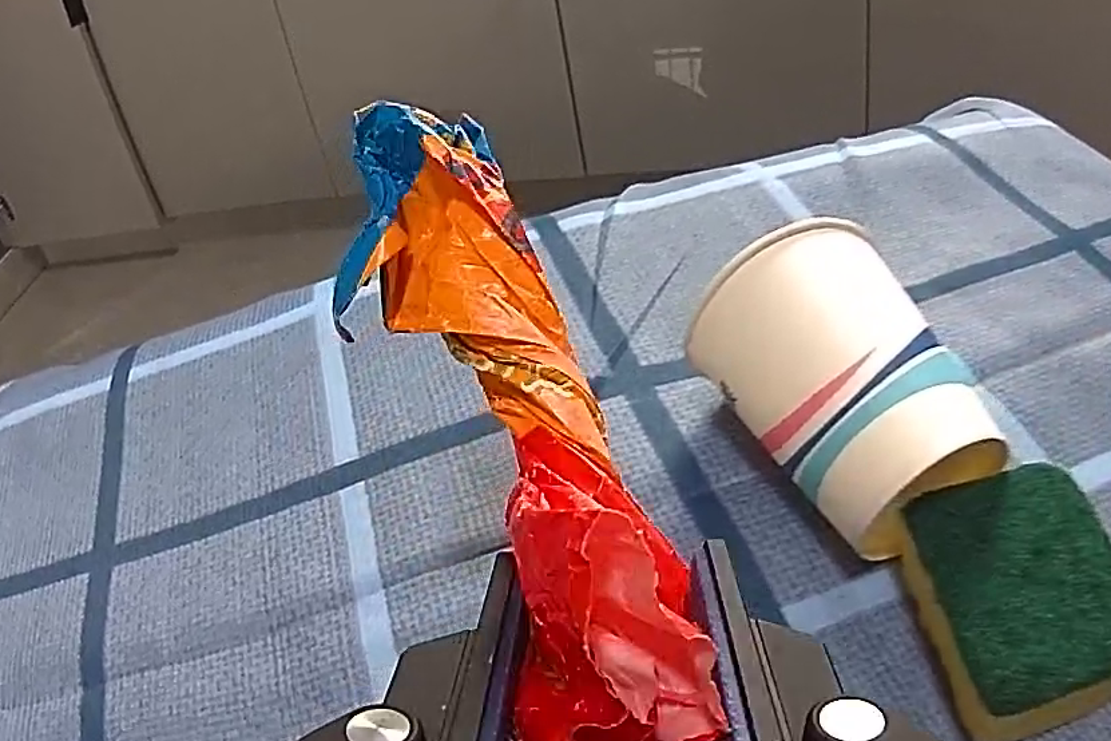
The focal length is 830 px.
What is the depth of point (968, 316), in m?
0.298
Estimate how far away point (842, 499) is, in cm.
21.0
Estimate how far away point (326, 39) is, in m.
1.135
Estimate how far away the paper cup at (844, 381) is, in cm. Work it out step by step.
Physical span ≈ 5.9 cm
Edges: (766, 448), (921, 316)
Span in the image = √((921 - 766)² + (448 - 316)²) = 204 px
Distance from the camera = focal length × physical span / span in the image = 830 × 5.9 / 204 = 24.0 cm
